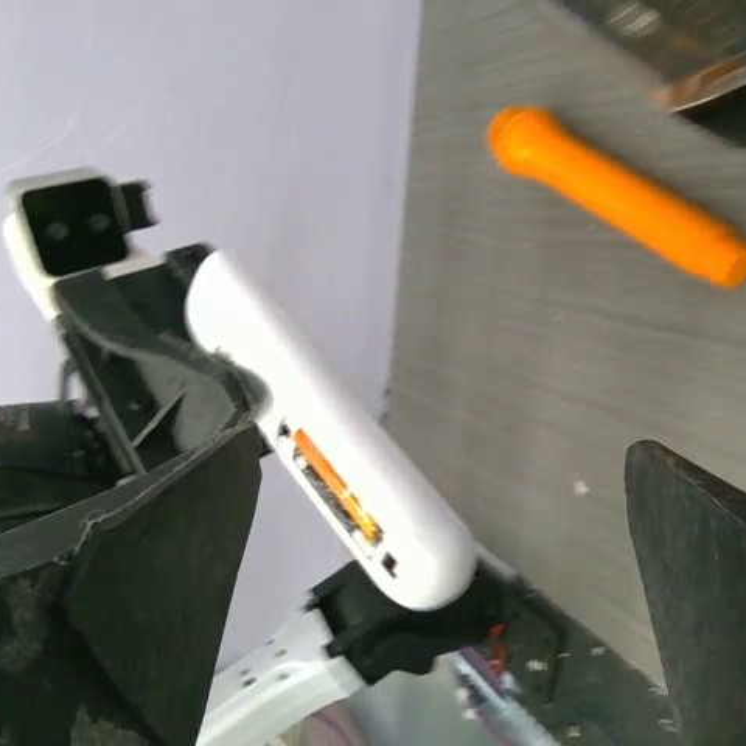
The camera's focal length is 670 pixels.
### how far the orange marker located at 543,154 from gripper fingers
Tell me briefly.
Roughly 359 mm.

